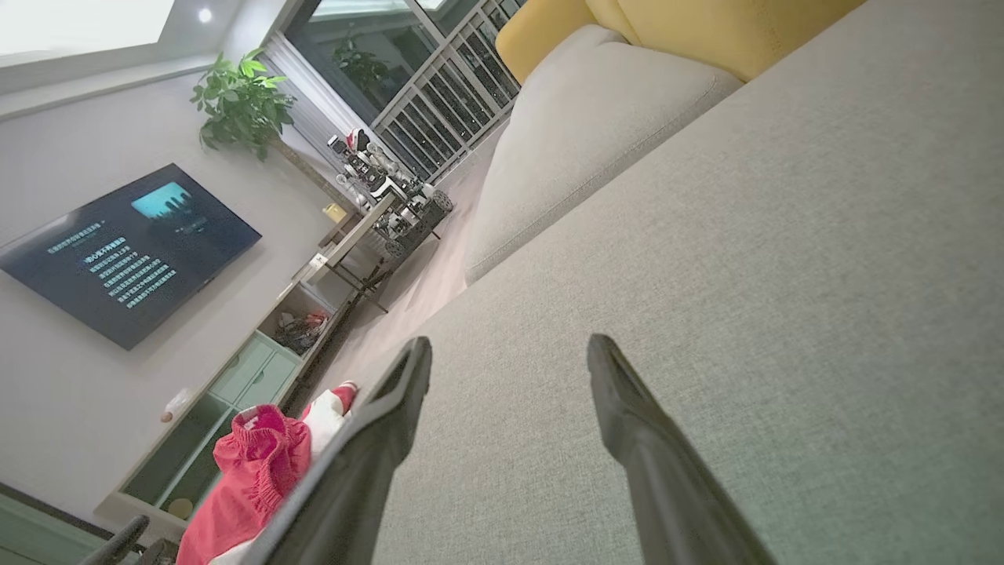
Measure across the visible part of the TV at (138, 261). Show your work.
Actual size ≈ 76.5 cm
Opposite edges: (89, 203), (177, 308)
Size in the image = sqrt((177 - 89)^2 + (308 - 203)^2) = 137 px
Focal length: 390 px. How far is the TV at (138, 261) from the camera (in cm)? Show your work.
Distance from the camera = focal length * actual size / size in the image = 390 * 76.5 / 137 = 217.8 cm
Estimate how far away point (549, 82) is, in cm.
147.7
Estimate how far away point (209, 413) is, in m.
1.909
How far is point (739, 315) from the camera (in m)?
0.203
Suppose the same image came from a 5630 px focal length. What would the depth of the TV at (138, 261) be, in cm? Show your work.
Distance from the camera = focal length * actual size / size in the image = 5630 * 76.5 / 137 = 3143.8 cm
